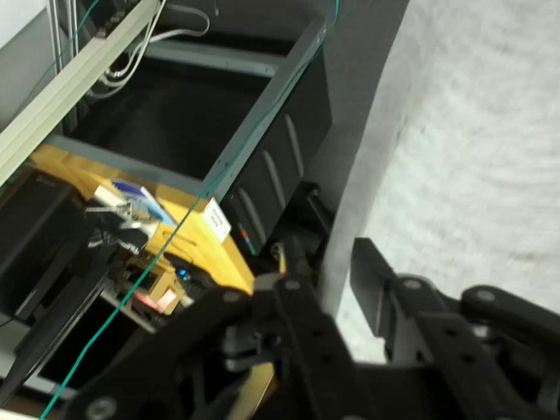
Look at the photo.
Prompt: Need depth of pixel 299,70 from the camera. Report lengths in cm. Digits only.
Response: 156.9

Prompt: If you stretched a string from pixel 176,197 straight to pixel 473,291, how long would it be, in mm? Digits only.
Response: 1103

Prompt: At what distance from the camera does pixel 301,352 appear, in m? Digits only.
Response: 0.091

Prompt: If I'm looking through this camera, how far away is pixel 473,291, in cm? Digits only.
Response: 12.6

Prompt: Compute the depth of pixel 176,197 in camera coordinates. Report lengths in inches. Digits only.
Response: 46.2

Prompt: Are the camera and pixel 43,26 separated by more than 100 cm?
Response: yep

